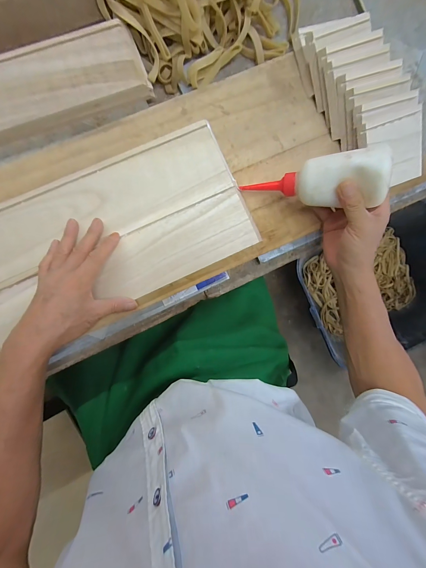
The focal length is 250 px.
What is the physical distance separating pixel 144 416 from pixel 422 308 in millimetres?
1212

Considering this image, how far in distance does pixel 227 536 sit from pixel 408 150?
0.48 meters

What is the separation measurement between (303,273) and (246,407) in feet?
2.32

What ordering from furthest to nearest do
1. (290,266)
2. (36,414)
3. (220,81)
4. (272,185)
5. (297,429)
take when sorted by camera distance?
(290,266), (220,81), (272,185), (36,414), (297,429)

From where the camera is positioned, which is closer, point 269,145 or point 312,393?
point 269,145

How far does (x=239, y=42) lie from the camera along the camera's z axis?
0.36 meters

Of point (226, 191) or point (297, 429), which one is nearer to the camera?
point (297, 429)

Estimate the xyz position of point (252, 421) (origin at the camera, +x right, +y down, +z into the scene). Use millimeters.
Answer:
(37, 132, 239)

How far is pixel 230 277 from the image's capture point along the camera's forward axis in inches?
14.82

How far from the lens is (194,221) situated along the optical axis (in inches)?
13.63

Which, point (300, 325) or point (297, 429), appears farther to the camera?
point (300, 325)

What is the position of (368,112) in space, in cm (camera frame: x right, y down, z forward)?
(20.8, -22.9, 33.2)

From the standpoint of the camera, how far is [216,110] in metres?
0.36

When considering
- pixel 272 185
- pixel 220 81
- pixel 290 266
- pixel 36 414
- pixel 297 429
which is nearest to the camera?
pixel 297 429

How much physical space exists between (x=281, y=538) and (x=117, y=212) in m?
0.37

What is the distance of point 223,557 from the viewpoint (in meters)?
0.16

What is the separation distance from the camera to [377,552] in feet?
0.52

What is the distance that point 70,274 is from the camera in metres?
0.29

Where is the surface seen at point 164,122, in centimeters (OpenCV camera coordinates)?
(-6.8, -23.0, 35.3)

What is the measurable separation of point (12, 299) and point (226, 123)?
15.04 inches

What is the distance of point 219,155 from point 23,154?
274mm

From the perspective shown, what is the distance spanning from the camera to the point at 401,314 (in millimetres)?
1098

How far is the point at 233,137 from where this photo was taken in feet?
1.20
